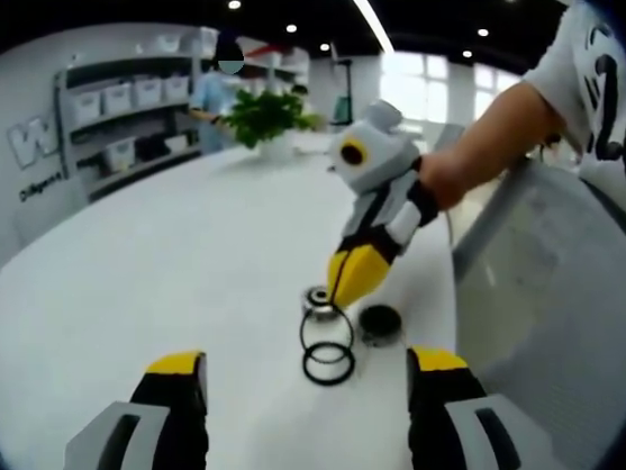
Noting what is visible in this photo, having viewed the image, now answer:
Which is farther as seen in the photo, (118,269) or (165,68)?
(165,68)

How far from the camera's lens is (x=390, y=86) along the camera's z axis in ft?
13.225

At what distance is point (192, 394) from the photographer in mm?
68

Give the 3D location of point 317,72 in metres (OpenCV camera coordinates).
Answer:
(0.137, -3.586, 4.410)

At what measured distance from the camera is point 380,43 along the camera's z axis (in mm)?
3575

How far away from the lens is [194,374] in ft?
0.256

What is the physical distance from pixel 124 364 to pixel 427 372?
267mm

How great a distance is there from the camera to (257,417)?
14.1cm

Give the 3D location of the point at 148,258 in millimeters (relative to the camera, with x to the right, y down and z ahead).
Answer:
(-278, 37, 337)

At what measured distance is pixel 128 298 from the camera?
0.249m

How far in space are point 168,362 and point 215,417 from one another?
104 millimetres

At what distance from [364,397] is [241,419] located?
3.94 inches

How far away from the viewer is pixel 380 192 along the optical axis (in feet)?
0.740

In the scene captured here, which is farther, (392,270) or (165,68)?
(165,68)

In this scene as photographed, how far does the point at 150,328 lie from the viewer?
0.690 feet

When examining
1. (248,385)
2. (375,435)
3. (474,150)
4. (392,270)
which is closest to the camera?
(375,435)

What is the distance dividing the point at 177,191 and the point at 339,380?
0.716 metres

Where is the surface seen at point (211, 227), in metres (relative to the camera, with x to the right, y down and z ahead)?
(-0.191, -0.015, 0.425)

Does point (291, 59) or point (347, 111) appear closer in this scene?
point (347, 111)

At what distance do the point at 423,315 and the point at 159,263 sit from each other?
14.92 inches

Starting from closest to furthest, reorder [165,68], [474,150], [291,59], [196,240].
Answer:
[474,150], [196,240], [165,68], [291,59]

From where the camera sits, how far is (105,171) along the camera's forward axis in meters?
1.584

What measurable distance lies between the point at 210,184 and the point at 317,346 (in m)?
0.633
